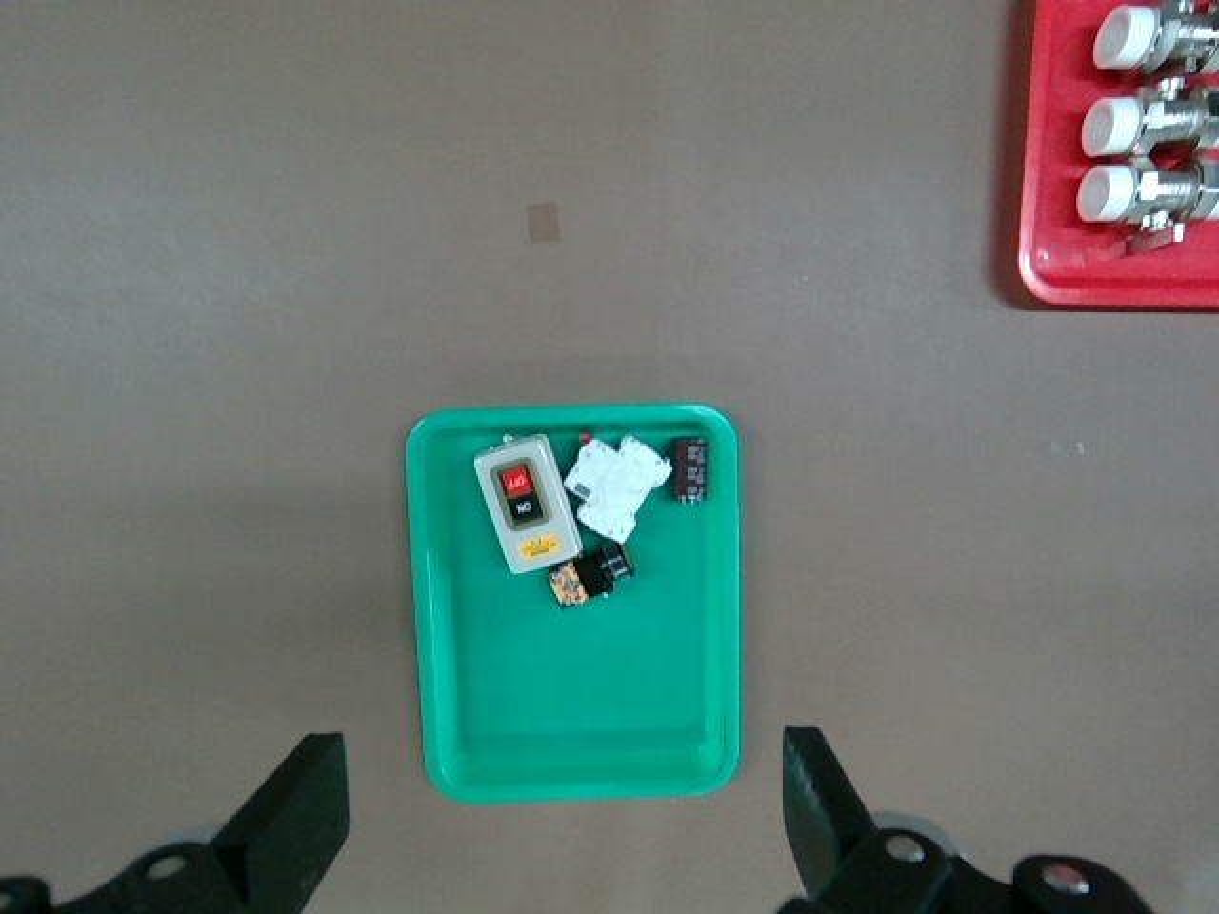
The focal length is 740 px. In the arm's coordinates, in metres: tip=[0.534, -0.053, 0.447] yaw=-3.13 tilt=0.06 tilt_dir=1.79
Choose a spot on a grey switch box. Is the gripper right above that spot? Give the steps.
Grey switch box: pixel (524, 503)
Where the gripper would land: (595, 464)
Error right in the picture ≈ -0.054 m
Error up in the picture ≈ -0.026 m
Picture right, in the arm's axes = (cos(yaw), sin(yaw)) = (cos(-3.13), sin(-3.13)) = (-1.000, -0.012)
Picture up, in the arm's axes = (-sin(yaw), cos(yaw)) = (0.012, -1.000)
Move = error right × picture right + error up × picture up = -0.054 × (-1.000, -0.012) + (-0.026) × (0.012, -1.000) = (0.054, 0.027) m
Target = tip + move = (0.534, -0.053) + (0.054, 0.027) = (0.588, -0.026) m
Length of the move = √(0.054² + 0.027²) = 0.060 m
Lined up (within 0.02 m)? 0.060 ≥ 0.02, so no
